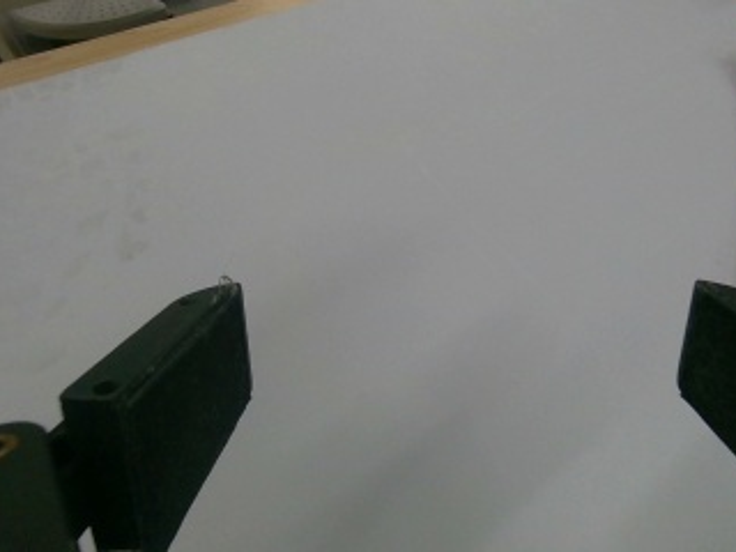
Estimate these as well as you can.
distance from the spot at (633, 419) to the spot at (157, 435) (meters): 0.150
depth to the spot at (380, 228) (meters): 0.224
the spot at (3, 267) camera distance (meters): 0.224
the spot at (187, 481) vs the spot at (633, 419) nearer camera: spot at (187, 481)
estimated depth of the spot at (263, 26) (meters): 0.360
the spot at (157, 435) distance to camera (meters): 0.069
